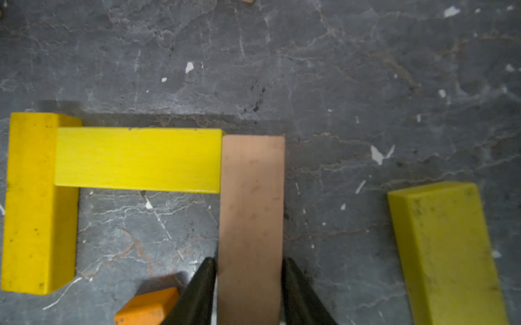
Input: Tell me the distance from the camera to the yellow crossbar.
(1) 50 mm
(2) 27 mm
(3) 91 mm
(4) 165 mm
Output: 3
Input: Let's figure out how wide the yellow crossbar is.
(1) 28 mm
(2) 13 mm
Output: 1
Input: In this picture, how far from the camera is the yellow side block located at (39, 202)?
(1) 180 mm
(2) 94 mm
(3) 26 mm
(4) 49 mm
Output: 2
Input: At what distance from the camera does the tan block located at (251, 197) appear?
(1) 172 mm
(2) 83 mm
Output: 2
